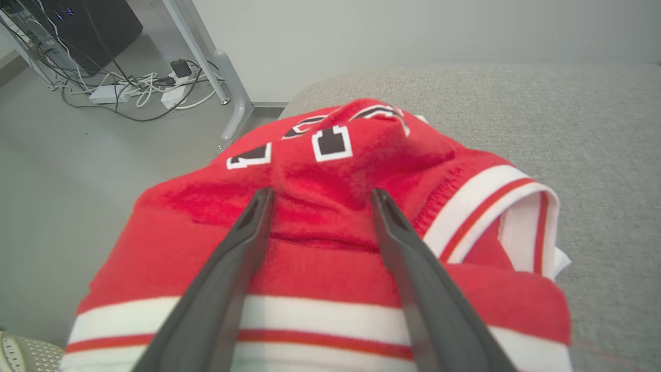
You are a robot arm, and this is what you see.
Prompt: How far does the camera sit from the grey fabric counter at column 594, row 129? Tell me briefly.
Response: Roughly 19.4cm.

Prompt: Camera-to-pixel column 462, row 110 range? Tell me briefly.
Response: About 23.6cm.

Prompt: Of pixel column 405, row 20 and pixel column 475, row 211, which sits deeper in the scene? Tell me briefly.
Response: Pixel column 405, row 20.

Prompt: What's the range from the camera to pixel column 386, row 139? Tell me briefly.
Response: Maybe 11.2cm.

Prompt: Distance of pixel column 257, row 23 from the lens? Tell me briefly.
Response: 60.4cm from the camera.

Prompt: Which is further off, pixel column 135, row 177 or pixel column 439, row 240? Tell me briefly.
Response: My answer is pixel column 135, row 177.

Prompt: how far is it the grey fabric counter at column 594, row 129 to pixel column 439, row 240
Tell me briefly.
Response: It's about 19.7cm.

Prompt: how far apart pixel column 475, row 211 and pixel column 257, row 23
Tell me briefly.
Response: I get 67.3cm.

